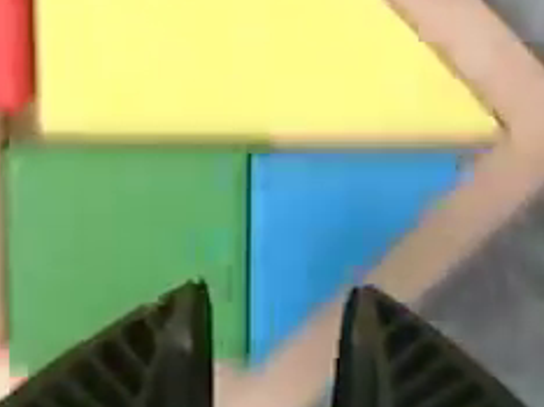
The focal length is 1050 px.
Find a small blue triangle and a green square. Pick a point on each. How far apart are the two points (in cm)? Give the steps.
Small blue triangle: at (328, 210), depth ≈ 15.6 cm
Green square: at (112, 224), depth ≈ 15.2 cm
Difference in the image plane ≈ 3.2 cm
Depth difference = 15.6 − 15.2 = 0.4 cm
Total distance = √(difference in the image plane² + depth difference²) = √(3.2² + 0.4²) = 3.2 cm
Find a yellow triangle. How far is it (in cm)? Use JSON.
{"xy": [201, 12], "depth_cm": 14.8}
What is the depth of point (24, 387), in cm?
10.7
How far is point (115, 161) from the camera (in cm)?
15.0
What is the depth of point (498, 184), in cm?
16.0
